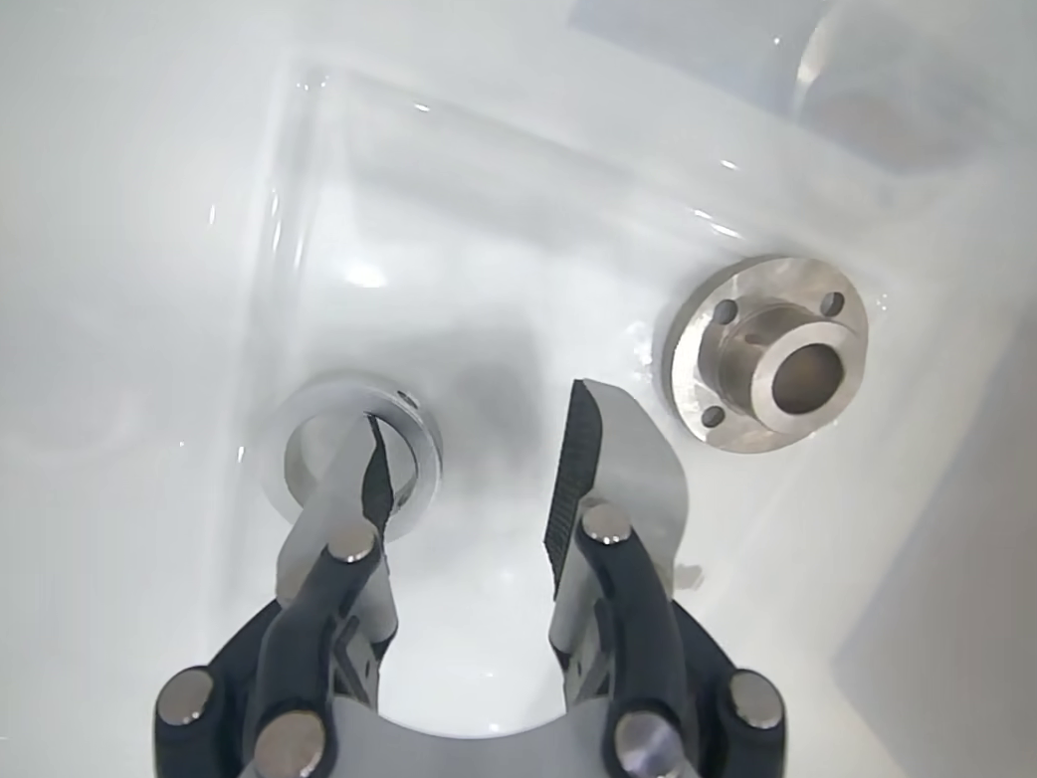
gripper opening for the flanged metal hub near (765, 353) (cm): 6.0
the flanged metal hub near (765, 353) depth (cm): 13.1
